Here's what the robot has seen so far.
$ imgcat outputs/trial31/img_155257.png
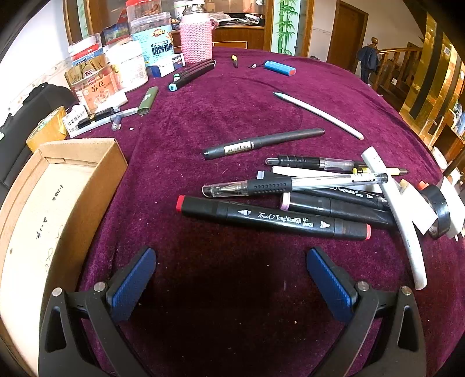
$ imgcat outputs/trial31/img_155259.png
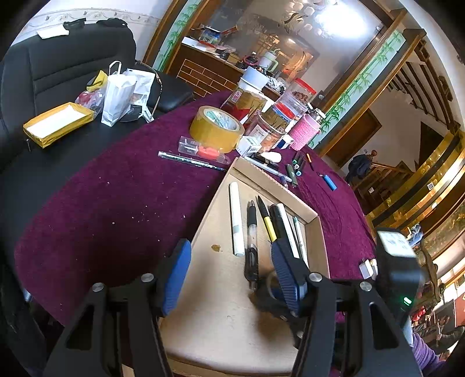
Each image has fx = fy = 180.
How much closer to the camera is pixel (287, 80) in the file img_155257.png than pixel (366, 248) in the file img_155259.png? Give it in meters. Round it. 0.21 m
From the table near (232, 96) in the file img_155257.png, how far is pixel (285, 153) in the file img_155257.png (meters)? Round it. about 0.14 m
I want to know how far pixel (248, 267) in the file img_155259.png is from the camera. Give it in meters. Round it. about 0.21 m
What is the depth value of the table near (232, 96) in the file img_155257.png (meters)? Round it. about 0.24 m
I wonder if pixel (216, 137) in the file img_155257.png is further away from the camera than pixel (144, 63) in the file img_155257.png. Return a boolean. false
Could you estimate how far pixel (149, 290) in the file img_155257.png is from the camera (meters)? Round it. about 0.10 m
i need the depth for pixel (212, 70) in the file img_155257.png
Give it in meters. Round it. about 0.32 m
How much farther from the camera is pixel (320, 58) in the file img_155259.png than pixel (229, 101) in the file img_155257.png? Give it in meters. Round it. 0.74 m
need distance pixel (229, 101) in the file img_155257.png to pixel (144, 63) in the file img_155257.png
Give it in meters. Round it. about 0.24 m
